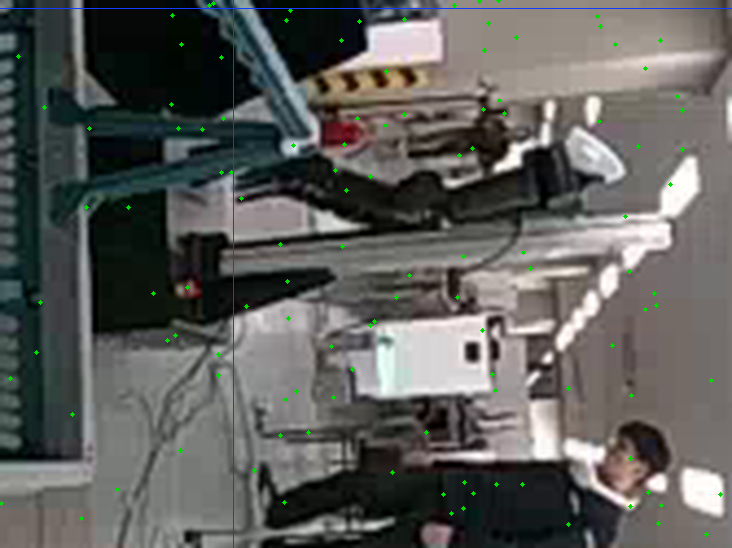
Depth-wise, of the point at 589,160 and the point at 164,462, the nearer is the point at 589,160.
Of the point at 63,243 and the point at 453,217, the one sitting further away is the point at 453,217.
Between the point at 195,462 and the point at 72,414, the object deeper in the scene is the point at 195,462.
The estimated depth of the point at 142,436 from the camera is 302 centimetres.
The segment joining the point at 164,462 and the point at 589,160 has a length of 173 centimetres.
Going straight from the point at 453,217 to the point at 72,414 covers 195 centimetres.
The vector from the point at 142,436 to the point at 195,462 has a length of 47 centimetres.
